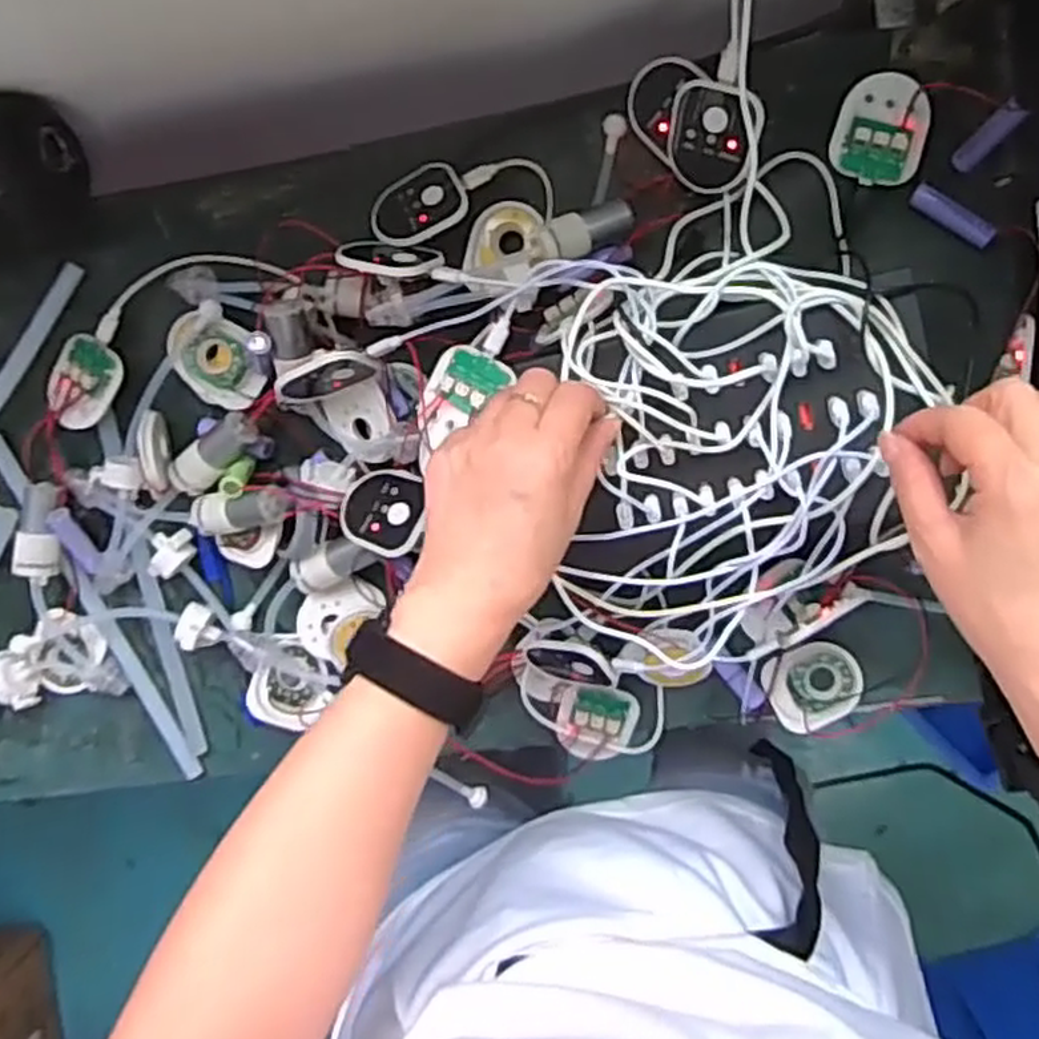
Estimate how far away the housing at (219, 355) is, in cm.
57.8
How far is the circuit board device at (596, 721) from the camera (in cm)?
58.5
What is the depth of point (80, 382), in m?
0.580
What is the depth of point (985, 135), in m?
0.489
